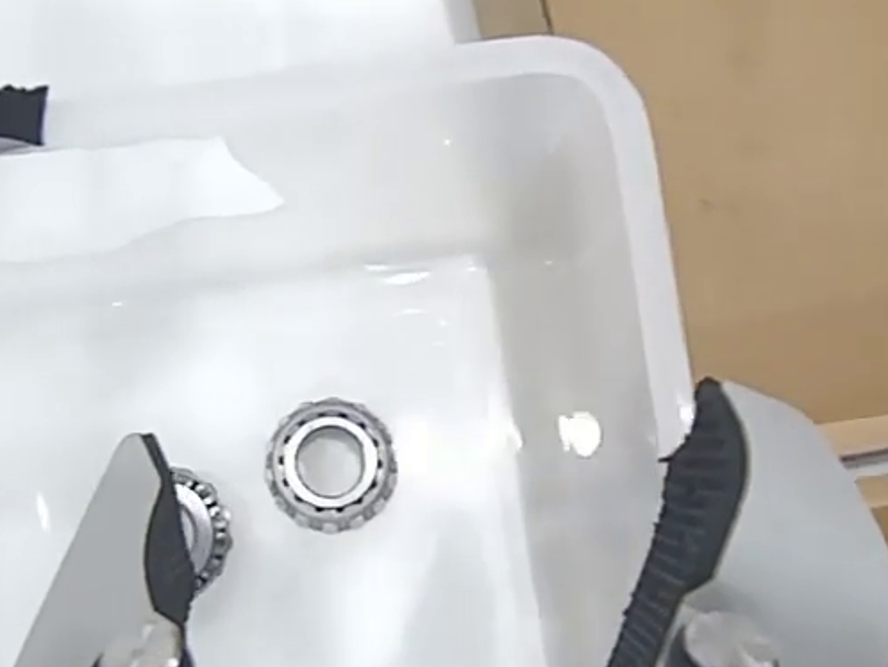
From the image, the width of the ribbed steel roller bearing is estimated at 3.6 cm.
